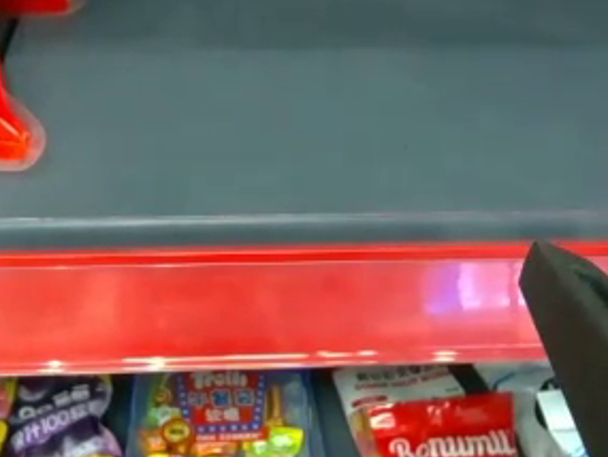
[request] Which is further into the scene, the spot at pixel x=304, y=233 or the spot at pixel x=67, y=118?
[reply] spot at pixel x=67, y=118
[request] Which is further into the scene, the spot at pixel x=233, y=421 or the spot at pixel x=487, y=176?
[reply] spot at pixel x=233, y=421
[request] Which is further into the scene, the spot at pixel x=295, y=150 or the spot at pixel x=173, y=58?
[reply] spot at pixel x=173, y=58
